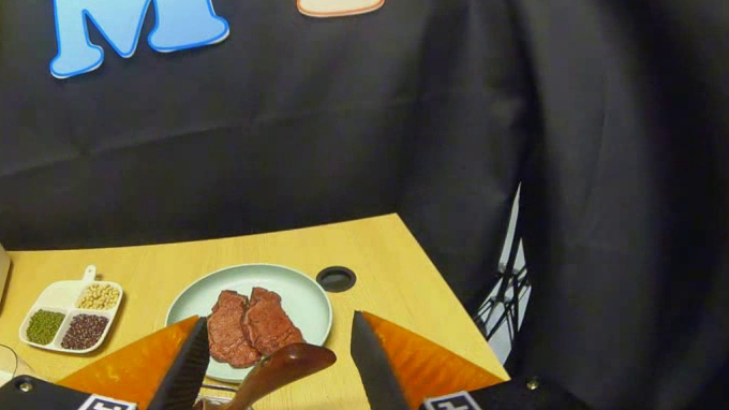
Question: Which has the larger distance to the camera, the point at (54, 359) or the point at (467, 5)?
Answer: Probably the point at (467, 5).

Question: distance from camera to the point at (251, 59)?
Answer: 49.8 centimeters.

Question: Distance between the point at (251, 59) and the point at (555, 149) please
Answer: They're about 53.0 centimeters apart.

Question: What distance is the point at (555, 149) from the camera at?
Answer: 49.6 centimeters from the camera.

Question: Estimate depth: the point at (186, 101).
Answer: Depth: 49.2 centimeters.

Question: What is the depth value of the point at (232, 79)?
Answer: Depth: 50.3 centimeters.

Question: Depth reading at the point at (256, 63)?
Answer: 50.4 centimeters.

